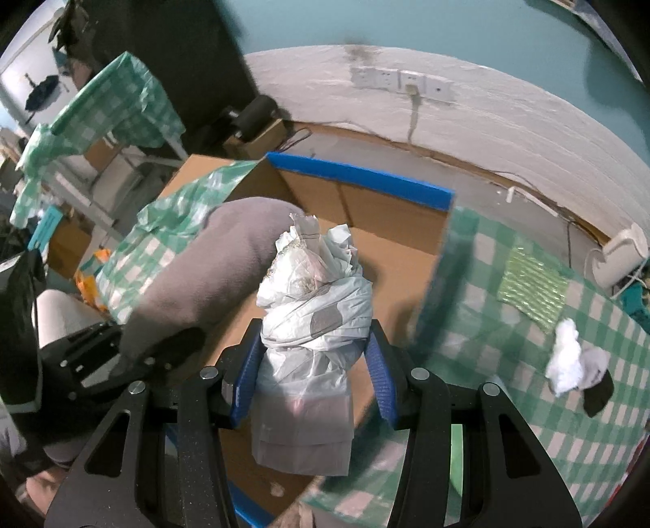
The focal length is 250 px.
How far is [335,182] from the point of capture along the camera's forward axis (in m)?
0.26

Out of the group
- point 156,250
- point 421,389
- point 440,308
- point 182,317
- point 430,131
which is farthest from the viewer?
point 430,131

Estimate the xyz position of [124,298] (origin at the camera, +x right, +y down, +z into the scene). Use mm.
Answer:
(-365, 68, 380)

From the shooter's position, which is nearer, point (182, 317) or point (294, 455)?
point (294, 455)

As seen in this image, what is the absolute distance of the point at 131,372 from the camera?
11.1 cm

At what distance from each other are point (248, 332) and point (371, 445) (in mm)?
201

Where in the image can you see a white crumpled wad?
[564,359]

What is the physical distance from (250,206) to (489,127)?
0.79 metres

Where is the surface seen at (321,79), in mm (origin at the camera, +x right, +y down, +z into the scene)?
(27, -685, 754)

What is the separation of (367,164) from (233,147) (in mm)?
564

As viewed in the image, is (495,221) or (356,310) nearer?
(356,310)

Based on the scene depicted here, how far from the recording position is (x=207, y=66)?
686 mm

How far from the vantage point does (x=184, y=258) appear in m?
0.16

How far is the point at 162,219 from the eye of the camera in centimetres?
42.2

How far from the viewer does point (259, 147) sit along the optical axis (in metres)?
0.96

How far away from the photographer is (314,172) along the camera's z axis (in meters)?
0.27

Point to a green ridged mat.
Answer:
(532, 291)

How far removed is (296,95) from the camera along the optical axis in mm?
884

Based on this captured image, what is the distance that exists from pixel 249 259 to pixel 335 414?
0.362 feet
